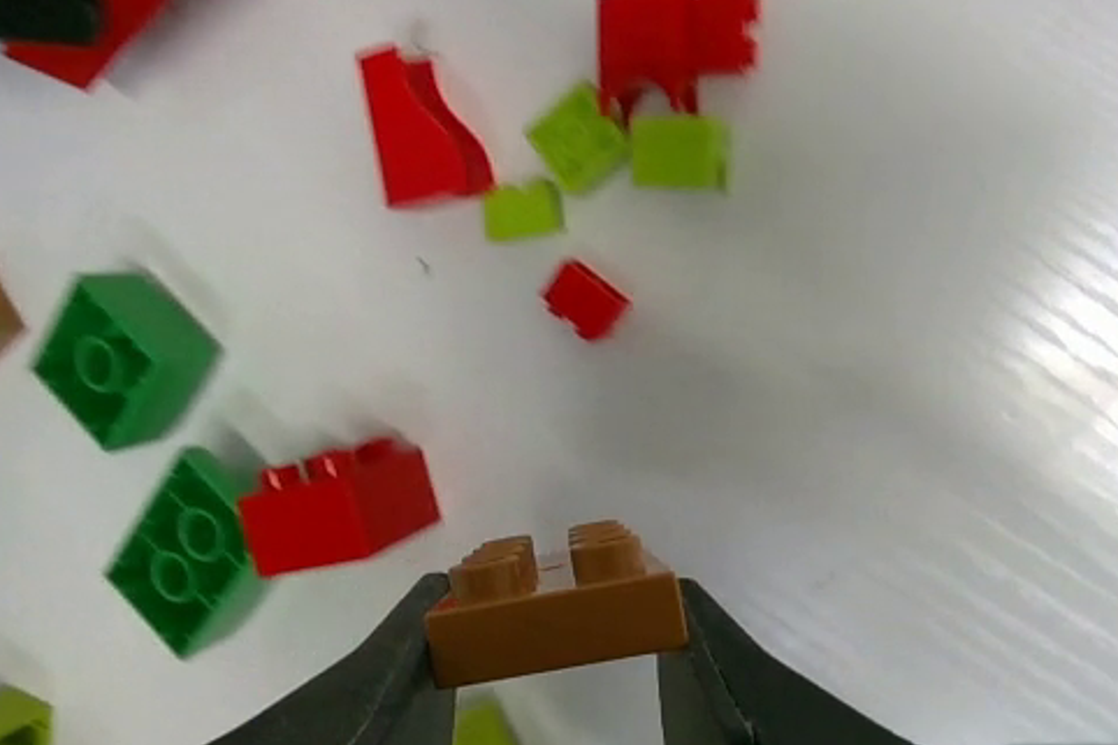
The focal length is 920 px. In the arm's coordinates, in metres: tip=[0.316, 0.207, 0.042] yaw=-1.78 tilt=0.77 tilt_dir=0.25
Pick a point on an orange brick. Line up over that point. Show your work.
Orange brick: pixel (592, 602)
Where the gripper would land: (660, 516)
Gap right in the image ≈ 0.017 m (as if seen from straight overhead; perspective puts the point's pixel left of the landing spot)
Gap up in the image ≈ 0.011 m (as if seen from straight overhead; perspective puts the point's pixel below the landing spot)
Image right, in the arm's axes = (cos(yaw), sin(yaw)) = (cos(-1.78), sin(-1.78)) = (-0.208, -0.978)
Image up, in the arm's axes = (-sin(yaw), cos(yaw)) = (0.978, -0.208)
Move = gap right · image right + gap up · image up = 0.017 · (-0.208, -0.978) + 0.011 · (0.978, -0.208) = (0.007, -0.019) m
Target = tip + move = (0.316, 0.207) + (0.007, -0.019) = (0.323, 0.188) m
Length of the move = √(0.007² + (-0.019)²) = 0.02025 m
Lined up to begin with (within 0.02 m)? 0.02025 ≥ 0.02, so no
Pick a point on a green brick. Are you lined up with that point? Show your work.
Green brick: pixel (128, 358)
Where the gripper would land: (660, 516)
Gap right in the image ≈ -0.129 m
Gap up in the image ≈ 0.033 m
Image right, in the arm's axes = (cos(yaw), sin(yaw)) = (cos(-1.78), sin(-1.78)) = (-0.208, -0.978)
Image up, in the arm's axes = (-sin(yaw), cos(yaw)) = (0.978, -0.208)
Move = gap right · image right + gap up · image up = -0.129 · (-0.208, -0.978) + 0.033 · (0.978, -0.208) = (0.059, 0.119) m
Target = tip + move = (0.316, 0.207) + (0.059, 0.119) = (0.375, 0.326) m
Length of the move = √(0.059² + 0.119²) = 0.133 m
Lined up (within 0.02 m)? 0.133 ≥ 0.02, so no
